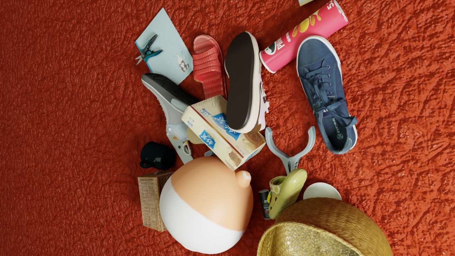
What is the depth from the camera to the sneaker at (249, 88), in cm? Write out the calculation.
Edge pixels: (244, 31), (248, 132)
Actual span parallel to the image plane ≈ 28.2 cm
Span in pixels = √((248 - 244)² + (132 - 31)²) = 101 px
Focal length ≈ 330 px
Distance = focal length × actual span / span in pixels = 330 × 28.2 / 101 = 92.1 cm
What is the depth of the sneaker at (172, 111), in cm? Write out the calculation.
Edge pixels: (142, 74), (185, 141)
Actual span parallel to the image plane ≈ 26.5 cm
Span in pixels = √((185 - 142)² + (141 - 74)²) = 80 px
Distance = focal length × actual span / span in pixels = 330 × 26.5 / 80 = 109.3 cm
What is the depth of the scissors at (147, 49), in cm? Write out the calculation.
Edge pixels: (157, 34), (136, 64)
Actual span parallel to the image plane ≈ 12.9 cm
Span in pixels = √((157 - 136)² + (64 - 34)²) = 37 px
Distance = focal length × actual span / span in pixels = 330 × 12.9 / 37 = 115.1 cm
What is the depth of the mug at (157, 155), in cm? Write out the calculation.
Edge pixels: (140, 156), (175, 156)
Actual span parallel to the image plane ≈ 12.3 cm
Span in pixels = 175 - 140 = 35 px
Distance = focal length × actual span / span in pixels = 330 × 12.3 / 35 = 116.0 cm
